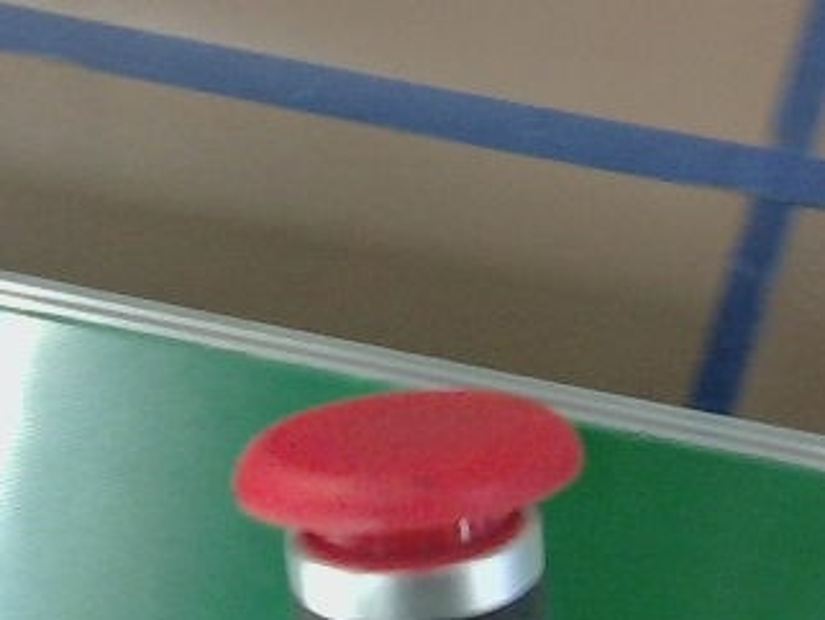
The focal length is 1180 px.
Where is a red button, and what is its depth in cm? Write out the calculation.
Location: (403, 480)
Opposite edges: (236, 480), (570, 480)
Span in the image = 570 − 236 = 334 px
Actual span ≈ 3.9 cm
Distance from the camera = focal length × actual span / span in the image = 1180 × 3.9 / 334 = 13.8 cm
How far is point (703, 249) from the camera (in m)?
0.240
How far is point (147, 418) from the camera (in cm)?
19.0
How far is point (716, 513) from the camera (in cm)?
18.1
